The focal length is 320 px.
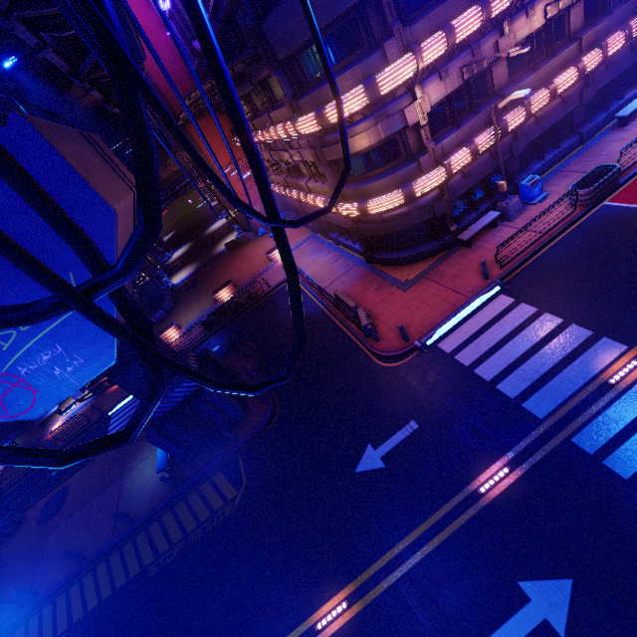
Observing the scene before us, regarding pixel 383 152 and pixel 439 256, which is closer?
pixel 383 152

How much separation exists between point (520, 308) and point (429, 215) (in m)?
6.65

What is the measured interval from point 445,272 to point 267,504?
13940mm

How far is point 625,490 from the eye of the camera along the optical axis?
26.8 feet

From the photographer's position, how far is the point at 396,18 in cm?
1229

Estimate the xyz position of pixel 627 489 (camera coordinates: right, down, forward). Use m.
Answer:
(7.91, 4.37, 8.15)

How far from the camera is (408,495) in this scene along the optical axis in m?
10.5

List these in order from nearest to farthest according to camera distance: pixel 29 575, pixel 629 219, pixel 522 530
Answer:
pixel 522 530, pixel 629 219, pixel 29 575

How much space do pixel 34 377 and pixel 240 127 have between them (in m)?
12.3

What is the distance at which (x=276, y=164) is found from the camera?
27.9 meters

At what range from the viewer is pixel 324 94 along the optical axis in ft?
45.8

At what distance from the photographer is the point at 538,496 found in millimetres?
8906

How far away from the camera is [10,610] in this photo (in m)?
14.9

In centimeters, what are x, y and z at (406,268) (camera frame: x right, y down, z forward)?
(523, -298, 1891)

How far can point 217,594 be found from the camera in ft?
37.2

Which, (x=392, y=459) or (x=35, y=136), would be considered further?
(x=392, y=459)

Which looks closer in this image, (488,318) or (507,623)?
(507,623)

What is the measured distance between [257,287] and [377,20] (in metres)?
19.1

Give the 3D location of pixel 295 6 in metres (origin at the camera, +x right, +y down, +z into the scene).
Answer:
(-0.89, -11.83, 12.07)

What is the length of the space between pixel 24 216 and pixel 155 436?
10.8 m

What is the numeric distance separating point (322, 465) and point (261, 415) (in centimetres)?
474

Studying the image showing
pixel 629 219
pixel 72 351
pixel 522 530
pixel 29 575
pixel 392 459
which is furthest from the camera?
pixel 29 575

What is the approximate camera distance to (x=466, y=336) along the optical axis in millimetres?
13742
